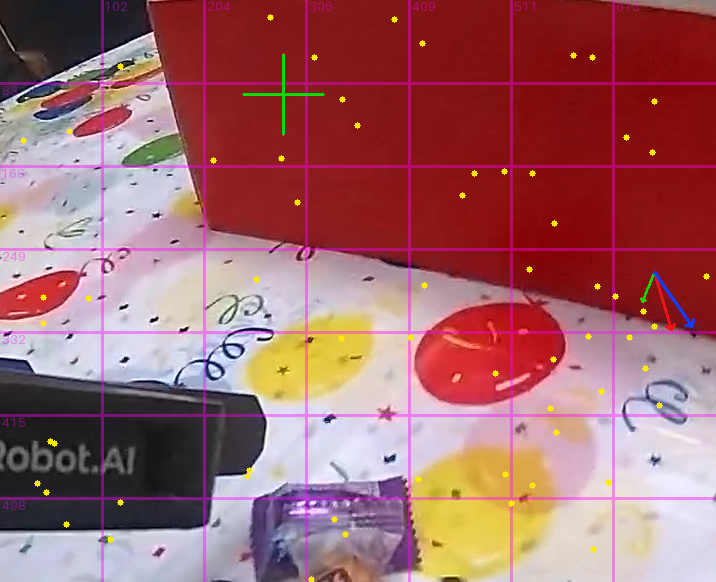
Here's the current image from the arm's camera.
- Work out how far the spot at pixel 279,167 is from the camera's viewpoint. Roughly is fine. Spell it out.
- Two hundred ninety-five millimetres
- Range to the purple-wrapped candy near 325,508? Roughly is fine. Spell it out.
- One hundred eighty-one millimetres
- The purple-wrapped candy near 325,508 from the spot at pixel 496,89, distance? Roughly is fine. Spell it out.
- One hundred thirty millimetres
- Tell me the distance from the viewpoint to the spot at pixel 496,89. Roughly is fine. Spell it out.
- Two hundred twenty-two millimetres
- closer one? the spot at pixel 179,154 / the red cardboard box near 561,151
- The red cardboard box near 561,151
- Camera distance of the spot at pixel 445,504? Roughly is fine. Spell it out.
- One hundred ninety millimetres
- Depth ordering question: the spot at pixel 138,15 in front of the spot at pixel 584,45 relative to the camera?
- No
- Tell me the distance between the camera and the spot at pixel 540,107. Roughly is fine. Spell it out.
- Two hundred eighteen millimetres
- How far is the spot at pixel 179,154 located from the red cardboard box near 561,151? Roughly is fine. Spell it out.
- Two hundred sixty-eight millimetres
